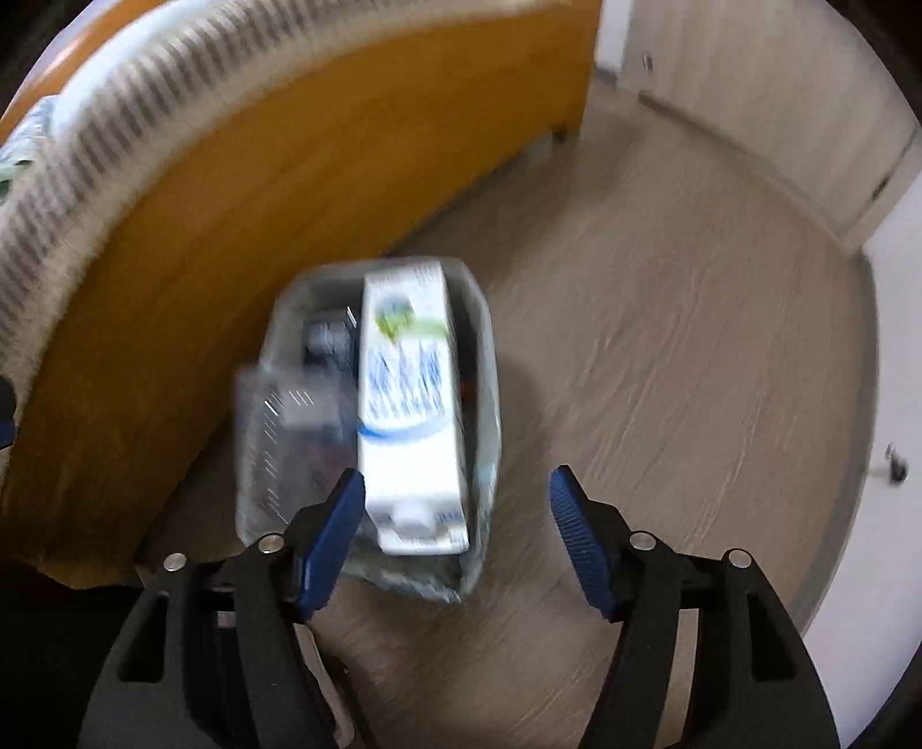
The white milk carton at 410,404 has a depth from the camera of twenty-eight centimetres.
The real-world distance between the dark blue box at 329,340 and the white milk carton at 410,404 is approximately sixteen centimetres.
The distance from the camera to the dark blue box at 329,340 is thirty-eight centimetres.
The real width of the white milk carton at 410,404 is roughly eight centimetres.
